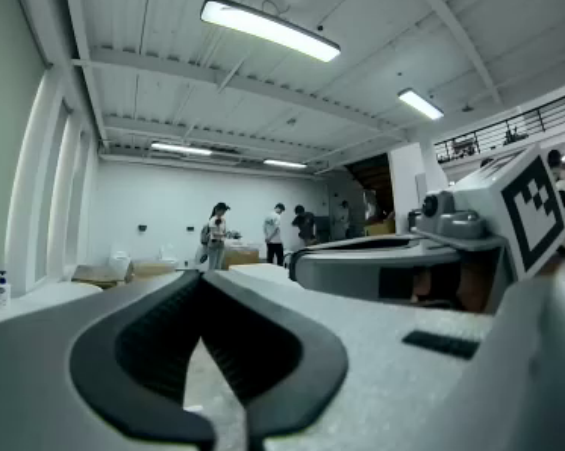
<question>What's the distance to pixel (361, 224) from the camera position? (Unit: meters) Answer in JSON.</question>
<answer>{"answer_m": 6.08}</answer>
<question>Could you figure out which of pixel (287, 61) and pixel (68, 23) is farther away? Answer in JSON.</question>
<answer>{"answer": "pixel (287, 61)"}</answer>
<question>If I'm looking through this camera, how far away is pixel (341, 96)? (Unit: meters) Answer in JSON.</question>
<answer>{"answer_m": 2.99}</answer>
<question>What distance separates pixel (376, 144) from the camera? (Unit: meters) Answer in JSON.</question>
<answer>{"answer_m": 4.86}</answer>
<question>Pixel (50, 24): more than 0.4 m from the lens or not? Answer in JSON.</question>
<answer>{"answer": true}</answer>
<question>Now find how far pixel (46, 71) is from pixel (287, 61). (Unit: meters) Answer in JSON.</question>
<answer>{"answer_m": 2.50}</answer>
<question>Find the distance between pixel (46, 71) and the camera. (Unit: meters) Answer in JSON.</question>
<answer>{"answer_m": 0.93}</answer>
